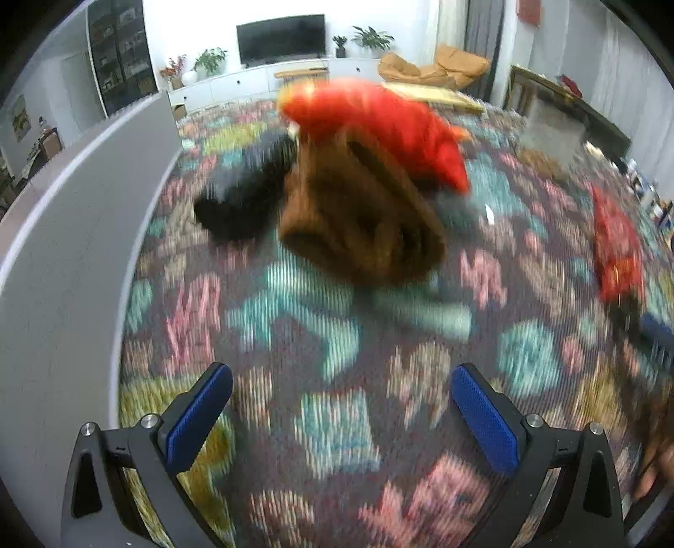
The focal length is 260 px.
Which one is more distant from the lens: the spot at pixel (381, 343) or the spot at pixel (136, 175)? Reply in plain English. Farther: the spot at pixel (136, 175)
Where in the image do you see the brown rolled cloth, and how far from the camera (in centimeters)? (362, 219), 11.2 centimetres
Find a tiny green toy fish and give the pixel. I can't tell, because I don't see any tiny green toy fish.
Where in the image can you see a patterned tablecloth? (319, 345)
